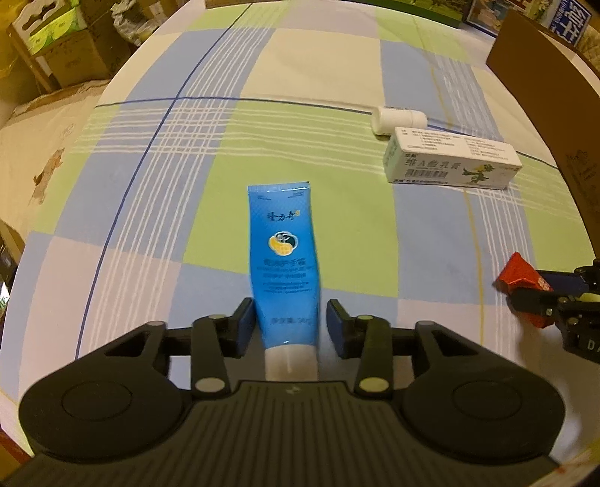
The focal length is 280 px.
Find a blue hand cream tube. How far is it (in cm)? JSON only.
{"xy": [284, 271], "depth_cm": 15.7}
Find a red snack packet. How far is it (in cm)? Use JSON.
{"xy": [517, 272], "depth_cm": 15.9}
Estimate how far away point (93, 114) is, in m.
0.250
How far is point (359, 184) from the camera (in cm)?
20.6
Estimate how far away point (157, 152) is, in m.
0.221
